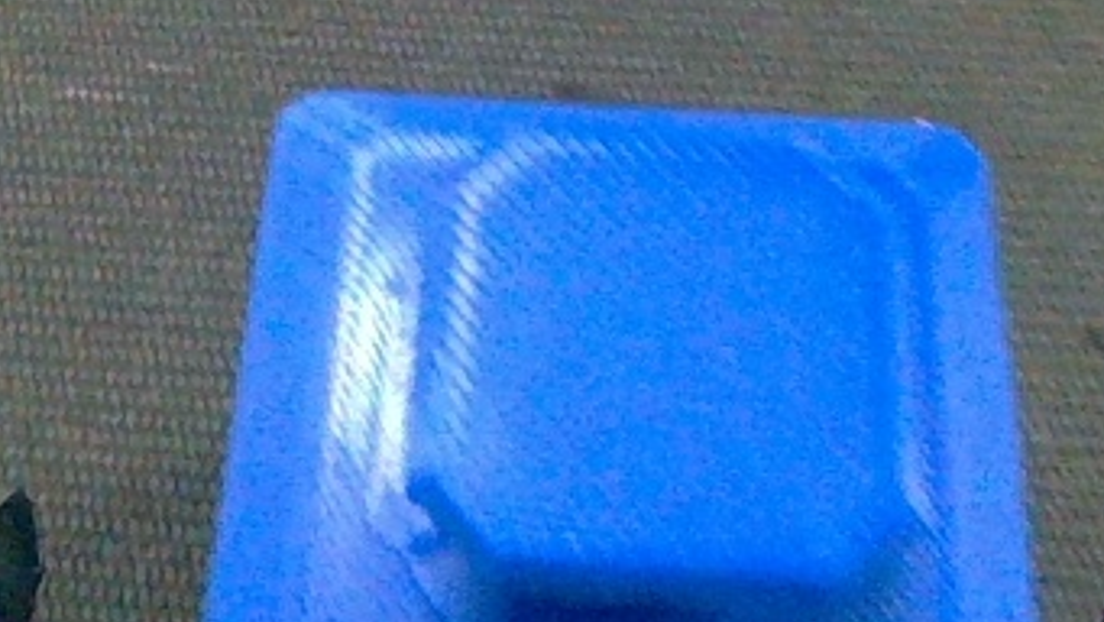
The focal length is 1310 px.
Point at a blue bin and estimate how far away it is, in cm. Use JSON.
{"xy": [619, 584], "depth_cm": 6.5}
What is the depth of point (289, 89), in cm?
16.9
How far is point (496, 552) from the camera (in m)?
0.065
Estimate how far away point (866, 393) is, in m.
0.070
